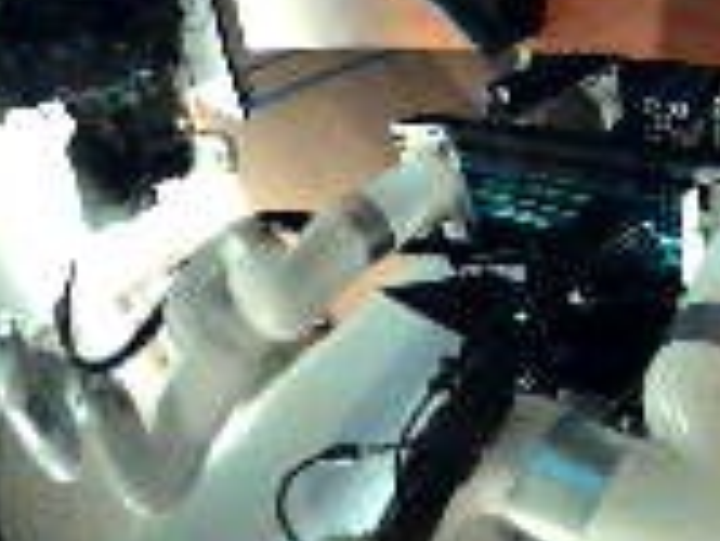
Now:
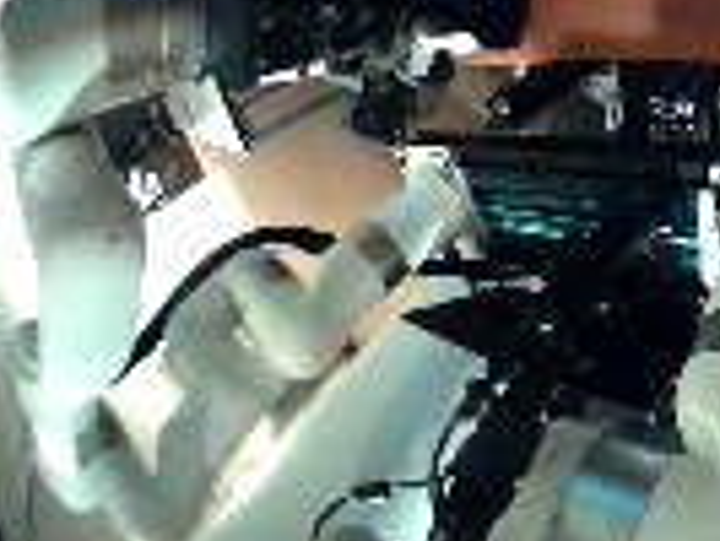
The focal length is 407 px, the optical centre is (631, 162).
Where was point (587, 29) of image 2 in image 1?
[595, 26]
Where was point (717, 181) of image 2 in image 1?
[704, 183]
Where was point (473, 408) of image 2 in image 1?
[444, 383]
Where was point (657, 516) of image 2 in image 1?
[616, 497]
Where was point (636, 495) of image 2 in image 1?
[596, 474]
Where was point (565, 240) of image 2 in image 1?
[550, 229]
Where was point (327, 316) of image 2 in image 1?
[309, 281]
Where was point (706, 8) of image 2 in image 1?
[709, 14]
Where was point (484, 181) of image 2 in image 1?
[477, 165]
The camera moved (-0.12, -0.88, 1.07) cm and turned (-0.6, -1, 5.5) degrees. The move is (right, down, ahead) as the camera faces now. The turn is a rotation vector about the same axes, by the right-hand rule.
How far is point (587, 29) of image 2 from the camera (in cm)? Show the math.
Match in image 1: (595, 26)
Lens distortion: small
With the camera's turn undone = (595, 26) rotated by (0.6, 1, -5.5) degrees = (589, 25)
Parallax in y = 25 − 29 = -4 px, too small to triangulate
Depth ≈ 30.3 cm
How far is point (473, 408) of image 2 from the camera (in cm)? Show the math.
Match in image 1: (444, 383)
Lens distortion: too large to triangulate
Depth ≈ 32.5 cm
